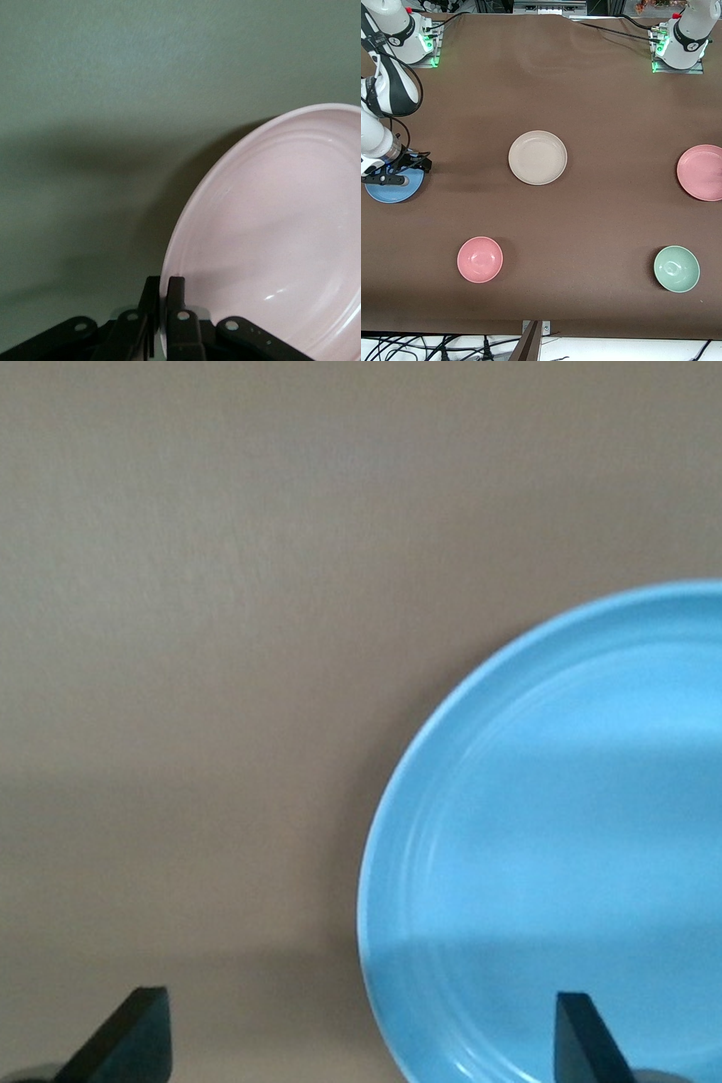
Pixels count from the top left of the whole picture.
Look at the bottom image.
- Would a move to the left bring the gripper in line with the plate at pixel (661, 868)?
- no
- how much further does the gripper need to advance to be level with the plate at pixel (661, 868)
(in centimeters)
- Around 5.0 centimetres to go.
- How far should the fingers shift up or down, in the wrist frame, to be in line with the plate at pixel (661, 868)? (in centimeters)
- Should be 2.2 centimetres up.
